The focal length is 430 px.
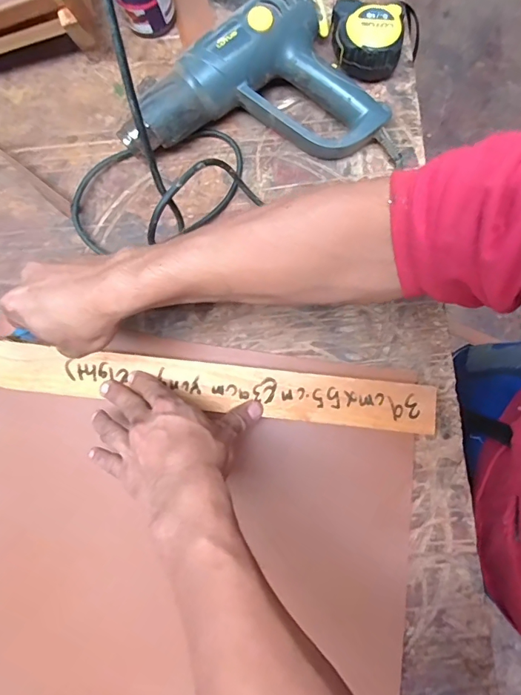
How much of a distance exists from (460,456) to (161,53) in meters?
0.59

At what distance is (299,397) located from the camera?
0.44 m

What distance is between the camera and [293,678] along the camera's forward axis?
236mm

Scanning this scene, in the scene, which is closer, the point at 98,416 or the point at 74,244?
the point at 98,416

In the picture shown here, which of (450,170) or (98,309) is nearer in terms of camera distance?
(450,170)

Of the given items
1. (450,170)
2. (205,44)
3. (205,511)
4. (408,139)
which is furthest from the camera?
(408,139)

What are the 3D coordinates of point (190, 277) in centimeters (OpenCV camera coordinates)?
(-4.8, -5.0, 30.0)

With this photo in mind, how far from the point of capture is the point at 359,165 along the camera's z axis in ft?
1.55

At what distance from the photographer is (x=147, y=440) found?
371 mm

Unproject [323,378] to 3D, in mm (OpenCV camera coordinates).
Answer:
(65, 29, 440)

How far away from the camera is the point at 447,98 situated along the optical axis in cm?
137.5

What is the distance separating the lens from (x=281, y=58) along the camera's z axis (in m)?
0.44

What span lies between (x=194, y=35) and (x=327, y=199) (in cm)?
40.5

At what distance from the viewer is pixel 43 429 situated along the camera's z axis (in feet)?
1.57

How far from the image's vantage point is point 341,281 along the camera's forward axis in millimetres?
286

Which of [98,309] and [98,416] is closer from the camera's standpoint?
[98,309]

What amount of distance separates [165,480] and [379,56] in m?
0.47

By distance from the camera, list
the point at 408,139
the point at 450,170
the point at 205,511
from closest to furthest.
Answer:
1. the point at 450,170
2. the point at 205,511
3. the point at 408,139

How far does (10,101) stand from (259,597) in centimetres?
60.0

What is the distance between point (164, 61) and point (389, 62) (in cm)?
27.9

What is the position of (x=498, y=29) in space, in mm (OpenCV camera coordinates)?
(861, -1150, 1358)

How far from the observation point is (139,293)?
1.021 feet

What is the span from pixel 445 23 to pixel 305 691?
1933mm
